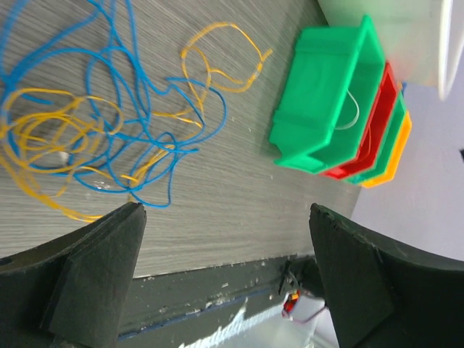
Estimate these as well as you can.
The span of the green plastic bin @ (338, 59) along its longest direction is 18 centimeters.
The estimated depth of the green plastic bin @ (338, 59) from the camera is 31 centimeters.
